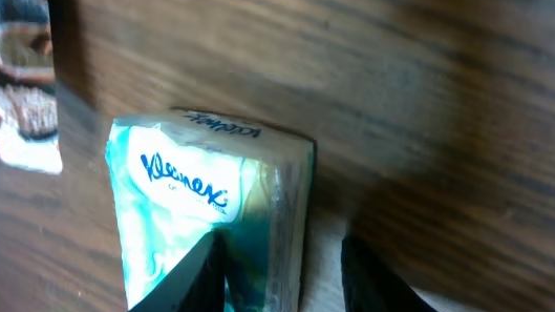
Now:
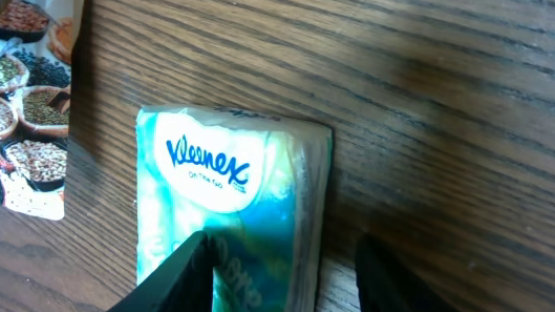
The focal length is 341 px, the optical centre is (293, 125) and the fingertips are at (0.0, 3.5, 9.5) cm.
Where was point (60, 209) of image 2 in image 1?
[57, 160]
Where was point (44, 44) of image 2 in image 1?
out of view
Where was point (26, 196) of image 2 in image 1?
[20, 147]
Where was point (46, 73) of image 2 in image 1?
[19, 8]
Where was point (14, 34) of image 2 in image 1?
out of view
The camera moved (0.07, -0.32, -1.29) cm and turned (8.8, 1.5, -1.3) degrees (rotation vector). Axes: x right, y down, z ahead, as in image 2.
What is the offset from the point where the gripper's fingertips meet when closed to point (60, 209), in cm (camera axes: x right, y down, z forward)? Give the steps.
In image 1: (57, 160)
Lens distortion: small
Corrected for the turn = (57, 160) rotated by (-8.8, -1.5, 1.3) degrees = (35, 210)
Parallax in x = 35 − 60 = -25 px
Pixels from centre = 35 − 293 = -258 px
Depth = (focal length × move right − pixels from centre × move ahead) / parallax = (341 × 0.07 − (-258) × (-1.29)) / (-25) = (23.87 − 332.82) / (-25) = -308.95 / (-25) = 12.4 cm
Right of the camera = (x − centre x) × depth / focal length = (60 − 293) × 12.4 / 341 = -8.5 cm
Down from the camera = (y − centre y) × depth / focal length = (209 − 125) × 12.4 / 341 = 3.1 cm
Offset = (right, down, depth) − fingertips = (-8.5, 3.1, 12.4) − (0.0, 3.5, 9.5) = (-8.5, -0.4, 2.9) cm
Between the fingers? no
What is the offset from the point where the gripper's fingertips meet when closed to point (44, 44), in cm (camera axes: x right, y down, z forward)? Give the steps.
In image 1: out of view, so can't triangulate
Depth ≈ 11.6 cm
Right of the camera = (x − centre x) × depth / focal length = (44 − 293) × 11.6 / 341 = -8.5 cm
Down from the camera = (y − centre y) × depth / focal length = (44 − 125) × 11.6 / 341 = -2.8 cm
Offset = (right, down, depth) − fingertips = (-8.5, -2.8, 11.6) − (0.0, 3.5, 9.5) = (-8.5, -6.3, 2.1) cm
Between the fingers? no
